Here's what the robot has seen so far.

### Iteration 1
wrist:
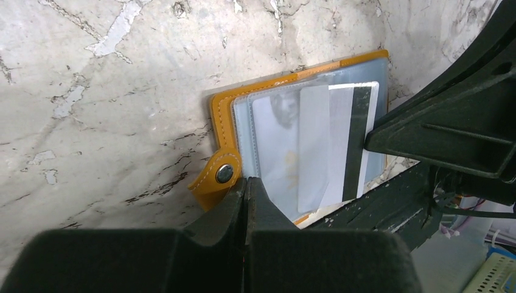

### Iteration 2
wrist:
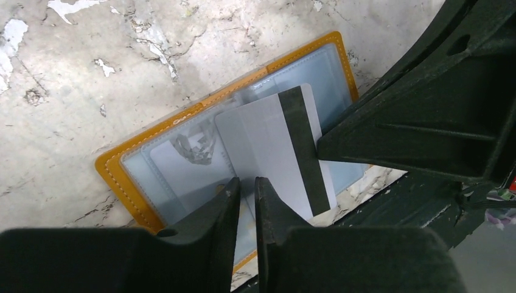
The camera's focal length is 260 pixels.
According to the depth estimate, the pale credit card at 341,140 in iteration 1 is 6.9 in from the camera.
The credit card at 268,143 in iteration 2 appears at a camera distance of 5.9 in.
